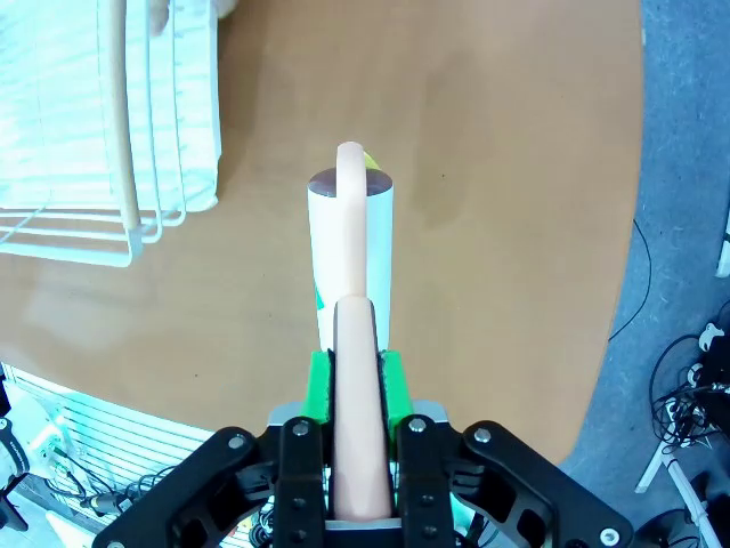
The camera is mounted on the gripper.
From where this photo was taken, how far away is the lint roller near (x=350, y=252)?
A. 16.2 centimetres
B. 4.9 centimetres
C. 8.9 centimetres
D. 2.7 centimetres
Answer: A
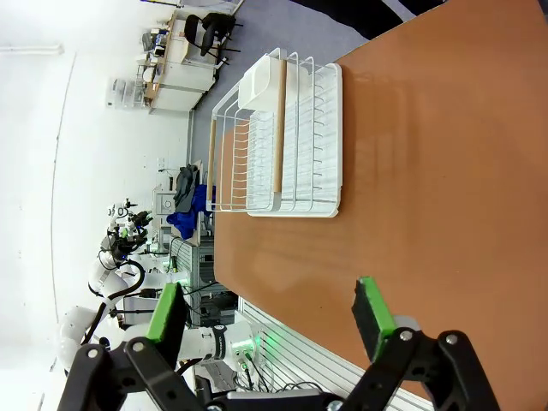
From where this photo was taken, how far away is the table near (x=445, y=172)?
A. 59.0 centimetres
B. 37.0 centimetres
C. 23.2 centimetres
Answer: B
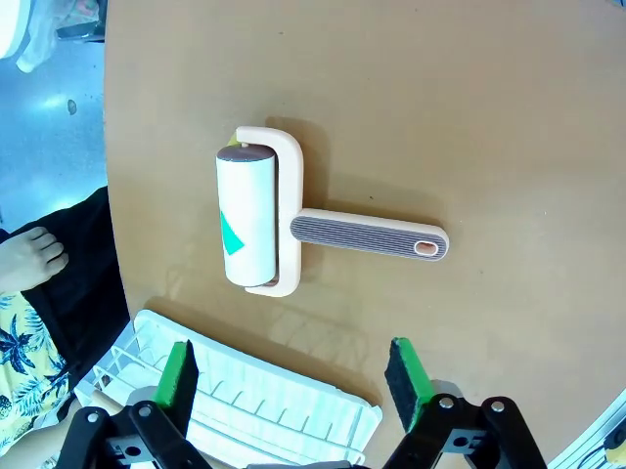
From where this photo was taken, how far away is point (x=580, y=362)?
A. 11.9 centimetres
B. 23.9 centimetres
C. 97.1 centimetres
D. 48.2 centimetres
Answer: B
